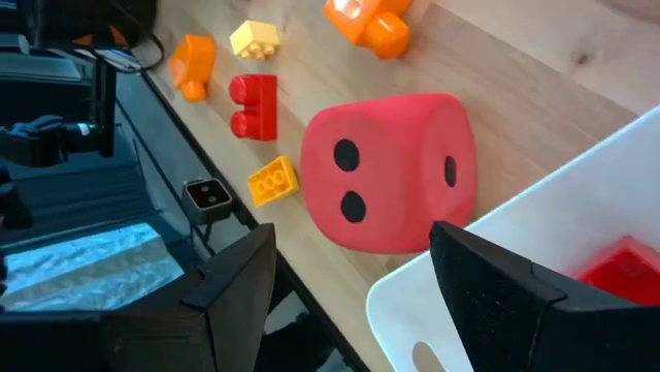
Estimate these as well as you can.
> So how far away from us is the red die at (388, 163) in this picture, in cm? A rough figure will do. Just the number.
16
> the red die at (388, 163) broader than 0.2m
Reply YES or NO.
NO
